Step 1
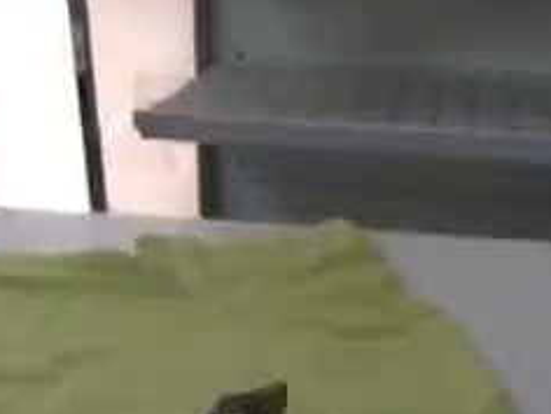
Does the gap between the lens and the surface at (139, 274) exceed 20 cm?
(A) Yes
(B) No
(A) Yes
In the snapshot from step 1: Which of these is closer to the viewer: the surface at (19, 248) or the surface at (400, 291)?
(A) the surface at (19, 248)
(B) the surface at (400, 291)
(B) the surface at (400, 291)
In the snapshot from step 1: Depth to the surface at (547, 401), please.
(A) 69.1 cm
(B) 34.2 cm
(B) 34.2 cm
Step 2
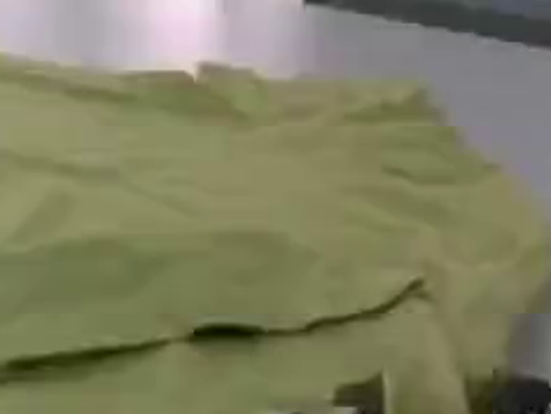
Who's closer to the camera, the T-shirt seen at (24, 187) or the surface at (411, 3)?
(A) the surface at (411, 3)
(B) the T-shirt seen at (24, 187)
(B) the T-shirt seen at (24, 187)
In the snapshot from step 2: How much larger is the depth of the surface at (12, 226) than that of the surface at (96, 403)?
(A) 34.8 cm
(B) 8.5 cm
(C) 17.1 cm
(B) 8.5 cm
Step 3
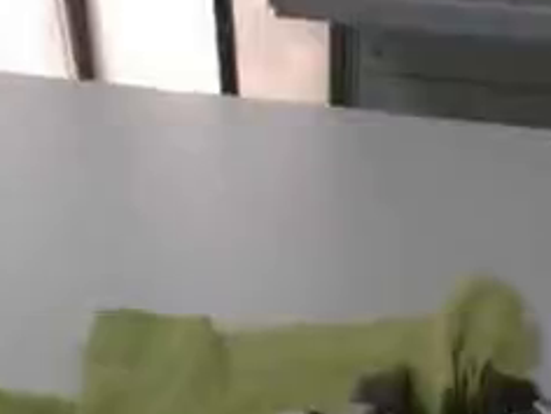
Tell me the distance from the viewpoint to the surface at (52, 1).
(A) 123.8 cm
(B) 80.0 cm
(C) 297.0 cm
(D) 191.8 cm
(D) 191.8 cm
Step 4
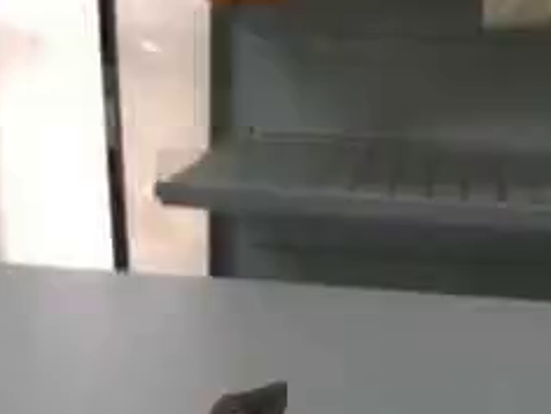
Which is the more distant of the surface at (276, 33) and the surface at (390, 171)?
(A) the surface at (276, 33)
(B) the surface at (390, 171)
(A) the surface at (276, 33)
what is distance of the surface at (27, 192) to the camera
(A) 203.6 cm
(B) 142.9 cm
(A) 203.6 cm
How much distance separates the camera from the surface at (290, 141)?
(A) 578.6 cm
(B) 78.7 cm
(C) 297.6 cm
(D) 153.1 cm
(D) 153.1 cm
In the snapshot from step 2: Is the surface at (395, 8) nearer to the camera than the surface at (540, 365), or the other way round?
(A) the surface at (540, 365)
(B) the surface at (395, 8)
(A) the surface at (540, 365)
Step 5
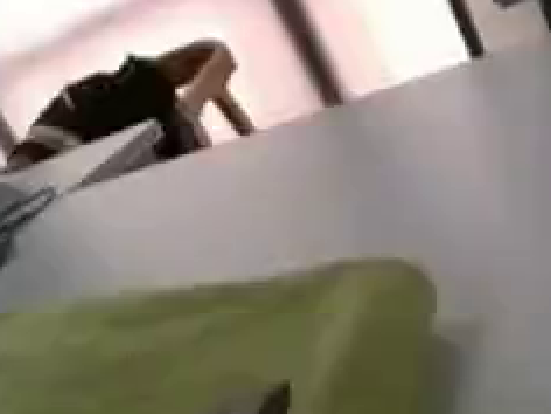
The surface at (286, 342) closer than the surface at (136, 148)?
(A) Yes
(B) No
(A) Yes
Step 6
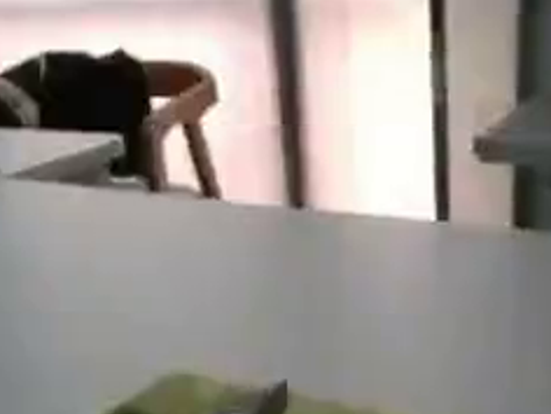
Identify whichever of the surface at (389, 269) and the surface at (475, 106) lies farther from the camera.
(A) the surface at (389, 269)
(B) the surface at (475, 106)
(B) the surface at (475, 106)
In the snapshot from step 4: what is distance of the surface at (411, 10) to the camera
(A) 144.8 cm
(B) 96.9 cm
(A) 144.8 cm
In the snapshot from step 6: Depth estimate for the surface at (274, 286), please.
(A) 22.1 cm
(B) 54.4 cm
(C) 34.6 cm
(B) 54.4 cm
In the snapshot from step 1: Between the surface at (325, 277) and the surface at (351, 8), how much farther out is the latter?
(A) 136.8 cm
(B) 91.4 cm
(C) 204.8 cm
(B) 91.4 cm
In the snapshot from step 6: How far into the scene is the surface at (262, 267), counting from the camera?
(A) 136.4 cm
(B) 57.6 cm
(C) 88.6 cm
(B) 57.6 cm
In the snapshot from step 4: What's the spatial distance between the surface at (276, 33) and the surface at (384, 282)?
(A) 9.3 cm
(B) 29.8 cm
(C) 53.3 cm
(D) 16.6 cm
(C) 53.3 cm
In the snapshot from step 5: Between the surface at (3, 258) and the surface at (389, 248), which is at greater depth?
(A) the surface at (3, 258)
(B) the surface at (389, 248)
(A) the surface at (3, 258)
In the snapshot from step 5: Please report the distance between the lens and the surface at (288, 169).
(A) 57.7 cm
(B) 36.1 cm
(A) 57.7 cm
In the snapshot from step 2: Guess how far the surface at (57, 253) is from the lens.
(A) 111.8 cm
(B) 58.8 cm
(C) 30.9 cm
(C) 30.9 cm
